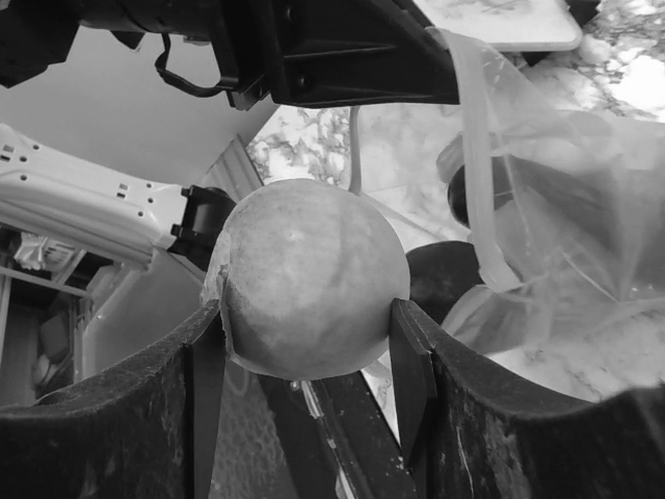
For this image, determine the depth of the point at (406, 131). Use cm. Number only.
53.0

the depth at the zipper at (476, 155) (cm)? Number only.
17.9

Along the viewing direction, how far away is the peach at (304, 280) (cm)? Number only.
12.7

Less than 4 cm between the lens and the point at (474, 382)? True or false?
false

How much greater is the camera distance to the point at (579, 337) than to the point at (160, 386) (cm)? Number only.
25.3

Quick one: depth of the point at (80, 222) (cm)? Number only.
76.1

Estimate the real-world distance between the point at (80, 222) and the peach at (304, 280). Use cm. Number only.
76.2

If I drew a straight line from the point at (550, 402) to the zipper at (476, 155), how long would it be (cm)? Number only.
13.0

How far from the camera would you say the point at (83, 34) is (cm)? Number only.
60.9

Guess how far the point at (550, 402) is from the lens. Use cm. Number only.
6.6

